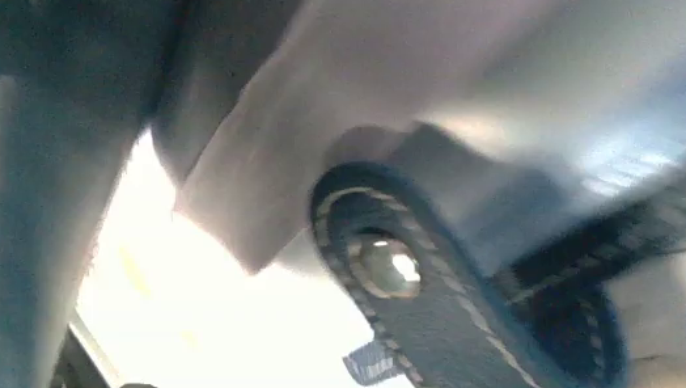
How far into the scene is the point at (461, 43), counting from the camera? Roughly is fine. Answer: 8 centimeters.
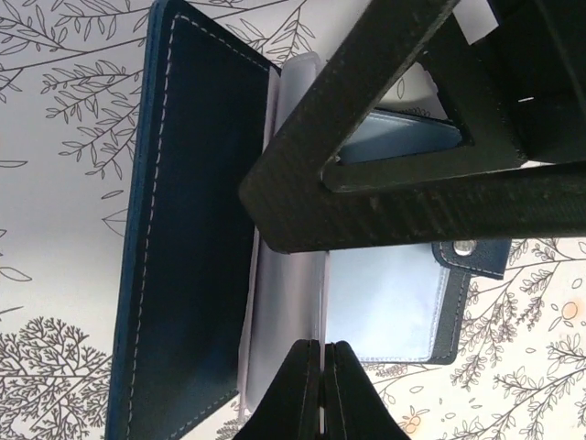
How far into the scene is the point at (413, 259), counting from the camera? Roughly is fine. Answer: 15 centimeters.
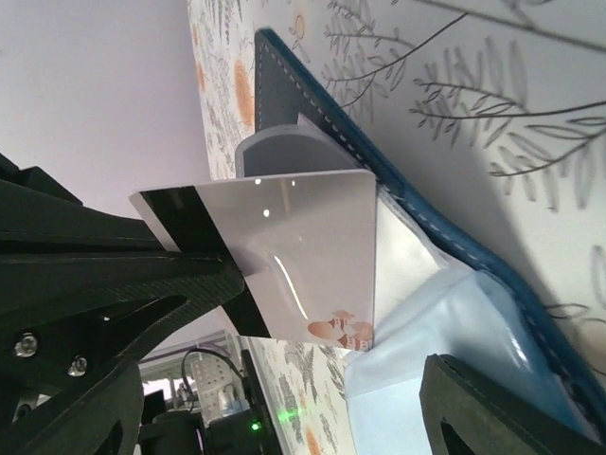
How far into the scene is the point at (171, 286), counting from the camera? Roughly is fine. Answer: 11 centimeters.
